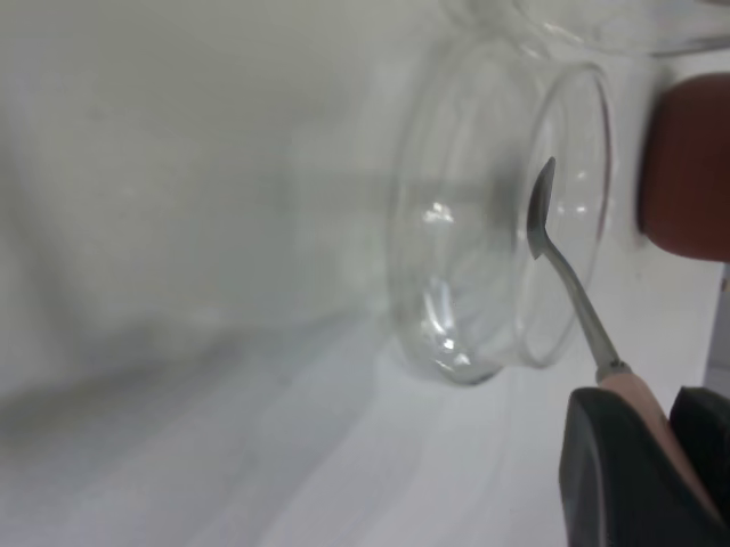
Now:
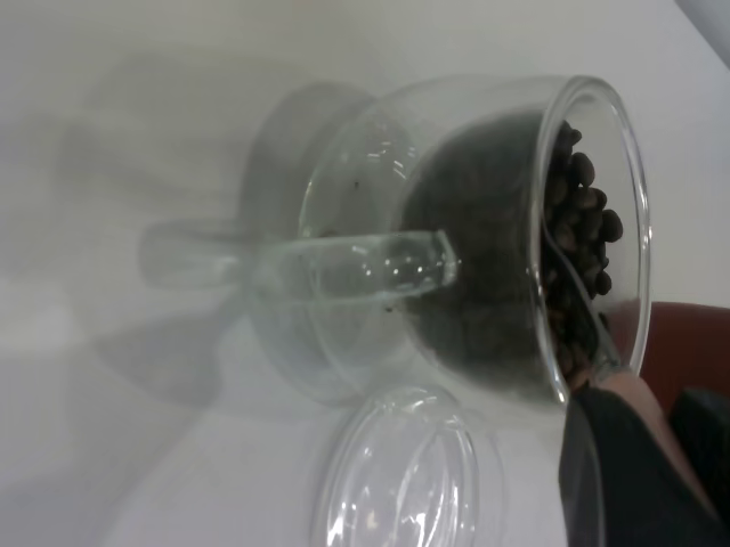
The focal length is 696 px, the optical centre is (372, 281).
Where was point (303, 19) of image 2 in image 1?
out of view
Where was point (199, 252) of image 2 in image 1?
out of view
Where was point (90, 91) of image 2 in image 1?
out of view
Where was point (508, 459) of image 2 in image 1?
[571, 212]
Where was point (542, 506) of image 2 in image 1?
[588, 280]
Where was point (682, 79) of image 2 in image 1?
out of view
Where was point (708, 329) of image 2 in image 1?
out of view
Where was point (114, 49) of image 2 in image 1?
out of view
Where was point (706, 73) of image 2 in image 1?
out of view
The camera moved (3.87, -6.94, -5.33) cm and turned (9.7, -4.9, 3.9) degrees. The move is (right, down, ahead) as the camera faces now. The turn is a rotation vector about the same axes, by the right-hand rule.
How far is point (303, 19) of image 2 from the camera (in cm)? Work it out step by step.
Match in image 1: out of view, so can't triangulate
Depth by eye ~ 20.8 cm
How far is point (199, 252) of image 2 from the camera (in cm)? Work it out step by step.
Match in image 1: out of view, so can't triangulate
Depth by eye ~ 17.9 cm
